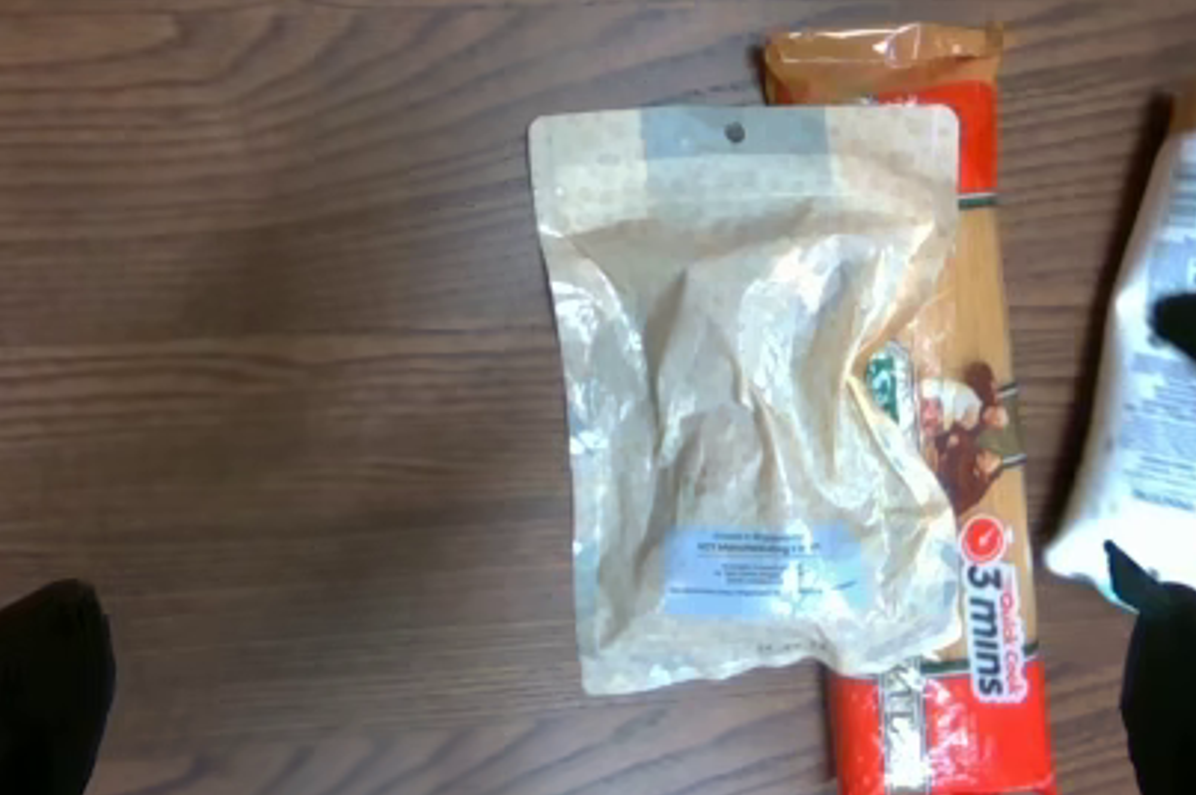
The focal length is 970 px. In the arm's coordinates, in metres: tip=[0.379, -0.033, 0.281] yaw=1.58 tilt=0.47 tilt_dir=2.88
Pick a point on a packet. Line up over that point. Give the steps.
Packet: at (749, 223)
Going straight down, the gripper lands at: (504, 375)
Error right in the picture ≈ 0.088 m
Error up in the picture ≈ 0.059 m
Picture right, in the arm's axes = (cos(yaw), sin(yaw)) = (cos(1.58), sin(1.58)) = (-0.009, 1.000)
Picture up, in the arm's axes = (-sin(yaw), cos(yaw)) = (-1.000, -0.009)
Move = error right × picture right + error up × picture up = 0.088 × (-0.009, 1.000) + 0.059 × (-1.000, -0.009) = (-0.060, 0.087) m
New position = tip + move = (0.379, -0.033) + (-0.060, 0.087) = (0.319, 0.054) m
Distance to move = √((-0.060)² + 0.087²) = 0.106 m
Lined up before moving (within 0.02 m)? 0.106 ≥ 0.02, so no
